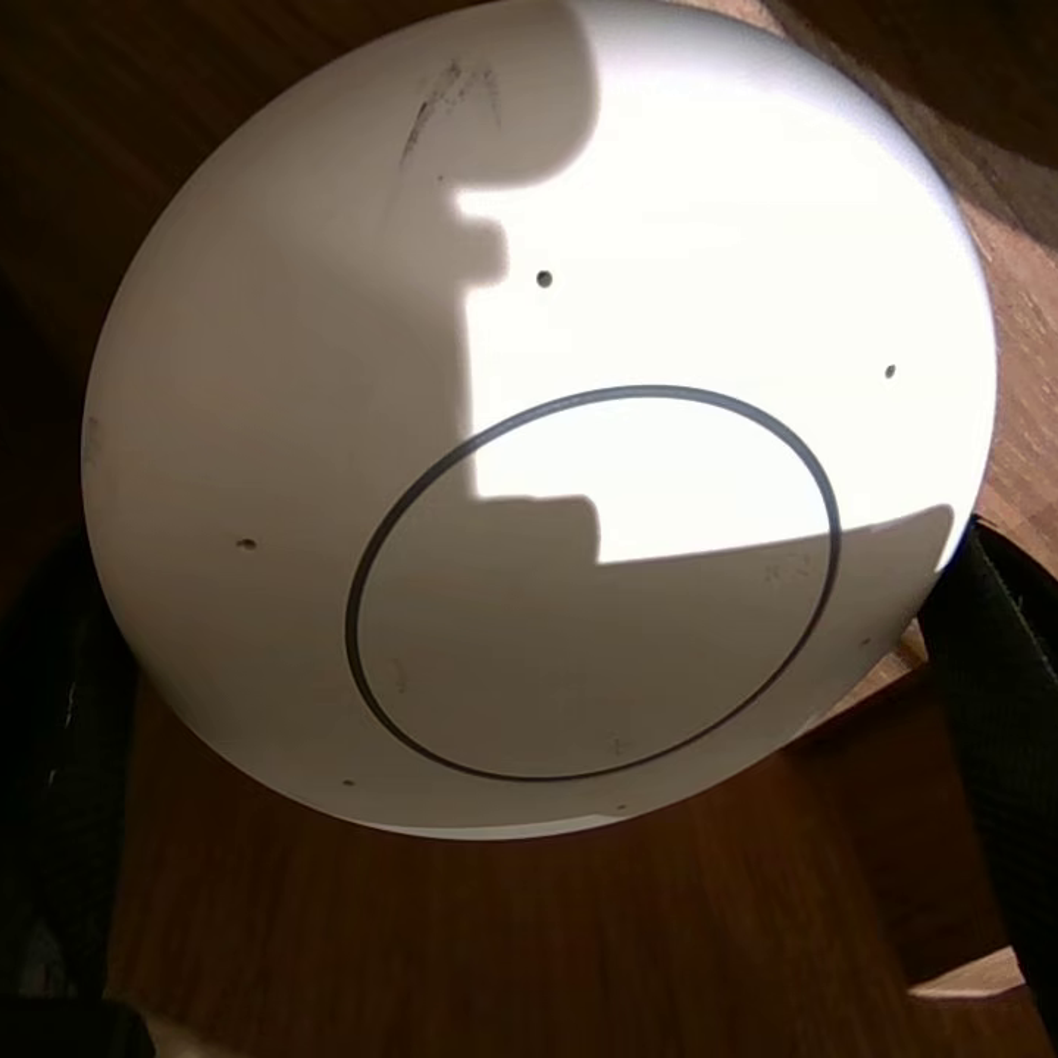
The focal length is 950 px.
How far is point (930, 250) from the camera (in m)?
0.076
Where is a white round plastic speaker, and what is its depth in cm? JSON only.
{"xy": [541, 387], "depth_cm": 7.2}
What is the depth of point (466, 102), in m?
0.067
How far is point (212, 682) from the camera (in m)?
0.088
